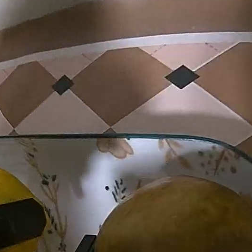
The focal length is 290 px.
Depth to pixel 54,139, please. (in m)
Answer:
0.152
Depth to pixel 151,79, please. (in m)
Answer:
0.168
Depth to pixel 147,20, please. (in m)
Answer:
0.179
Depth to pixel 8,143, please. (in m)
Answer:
0.171
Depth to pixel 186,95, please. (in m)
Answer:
0.157
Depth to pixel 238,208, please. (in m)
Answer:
0.080
